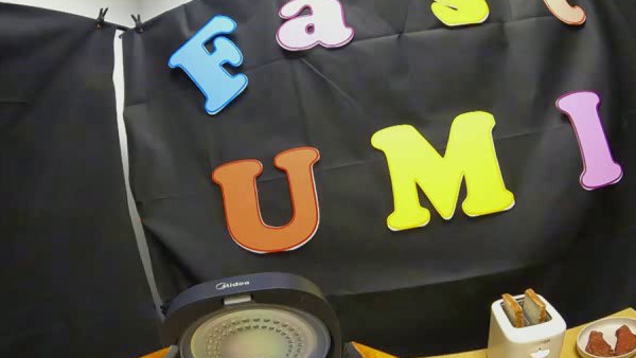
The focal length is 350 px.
Operator: Now find how far the point at 259,1 is from the point at 56,123. Answer in centimetres. Round it. Don't use digits.
Robot: Seventy-six centimetres
Operator: Distance of the point at 491,336 from the lens, in centimetres? Round it. Don't use digits.
Robot: Fifty-four centimetres
Operator: Find the distance between the point at 56,123 and the camera. Answer in centimetres. Round it. Don't use digits.
Robot: Seventy-four centimetres
Operator: Checking: how far is the point at 54,232 from the point at 194,197, in centimetres? Round it. Don't use digits.
Robot: Forty-three centimetres
